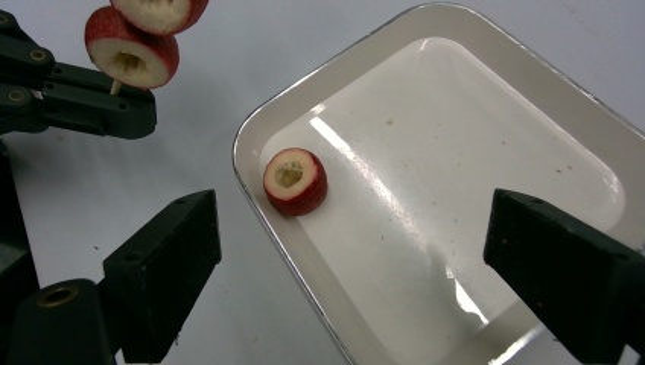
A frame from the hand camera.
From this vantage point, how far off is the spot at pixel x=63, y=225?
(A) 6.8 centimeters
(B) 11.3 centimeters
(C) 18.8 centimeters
(C)
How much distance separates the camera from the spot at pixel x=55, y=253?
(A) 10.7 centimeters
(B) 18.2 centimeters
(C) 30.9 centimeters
(B)
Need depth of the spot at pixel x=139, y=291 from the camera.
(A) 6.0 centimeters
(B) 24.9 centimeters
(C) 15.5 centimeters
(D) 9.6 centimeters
(A)
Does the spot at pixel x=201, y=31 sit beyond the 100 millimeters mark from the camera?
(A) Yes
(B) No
(A)
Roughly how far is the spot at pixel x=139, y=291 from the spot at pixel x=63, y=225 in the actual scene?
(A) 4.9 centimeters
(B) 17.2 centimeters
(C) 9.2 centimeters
(B)
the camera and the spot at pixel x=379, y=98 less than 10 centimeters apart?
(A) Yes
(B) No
(B)
